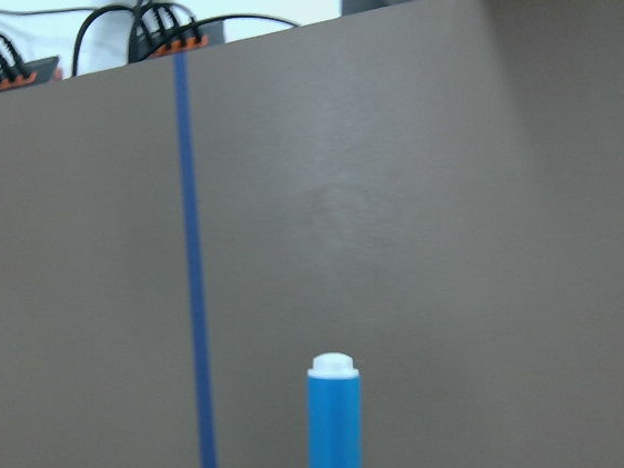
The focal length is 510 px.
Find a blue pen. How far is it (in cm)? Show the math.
Pixel: (333, 380)
Opposite edges: (309, 443), (360, 442)
Apparent span = √((360 - 309)² + (443 - 442)²) = 51 px
Actual span ≈ 1.6 cm
Distance from the camera = focal length × actual span / apparent span = 510 × 1.6 / 51 = 16.0 cm
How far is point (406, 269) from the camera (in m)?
0.353
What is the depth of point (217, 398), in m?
0.340
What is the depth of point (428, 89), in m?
0.393
